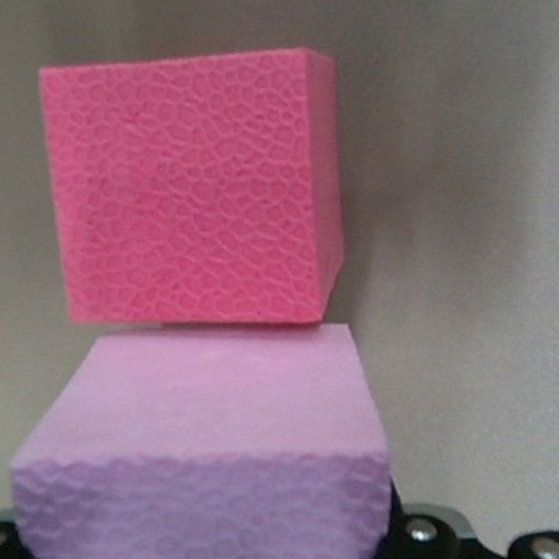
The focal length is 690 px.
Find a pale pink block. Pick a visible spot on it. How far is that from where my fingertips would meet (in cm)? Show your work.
Where the fingertips would meet: pixel (225, 462), depth ≈ 16.4 cm
Pale pink block: pixel (205, 485), depth ≈ 10.5 cm
Ahead = object depth − fingertip depth = 10.5 − 16.4 = -5.9 cm
Right of the fingertips ≈ 0.1 cm
Down from the fingertips ≈ -1.8 cm
Total distance = √(ahead² + right² + down²) = √((-5.9)² + 0.1² + (-1.8)²) = 6.2 cm
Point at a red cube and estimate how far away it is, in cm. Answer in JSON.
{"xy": [193, 187], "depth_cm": 14.9}
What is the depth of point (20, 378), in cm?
25.5
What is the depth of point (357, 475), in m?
0.10
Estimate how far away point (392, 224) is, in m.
0.20
